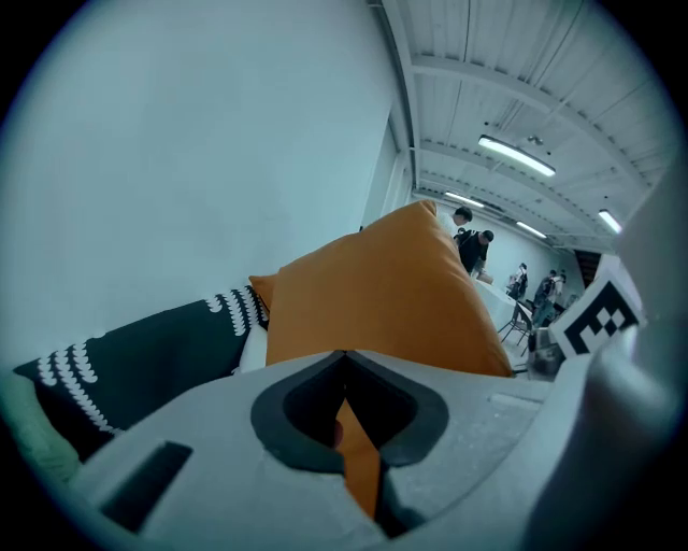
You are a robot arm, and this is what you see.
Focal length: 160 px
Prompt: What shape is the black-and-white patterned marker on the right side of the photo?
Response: The marker is square, tilted at an angle.

Prompt: Relative to the camera, is pixel [220, 213] nearer than pixel [471, 205]?
Response: Yep

Prompt: what depth is the pillow at [376, 301] at
Response: It's roughly 0.16 m from the lens.

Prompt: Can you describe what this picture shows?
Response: A fisheye view from a gripper shows an orange pillow and a dark pillow with white patterns beside a pale wall, with several people in the background of a large room with a metal ceiling.

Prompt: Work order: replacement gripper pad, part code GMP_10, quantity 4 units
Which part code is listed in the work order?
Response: GMP_10

Prompt: Which sits in front relative to the camera, pixel [486, 198] or pixel [396, 230]?
Response: pixel [396, 230]

Prompt: Distance of pixel [455, 157] from camera < 1.7 m?
Response: Nope

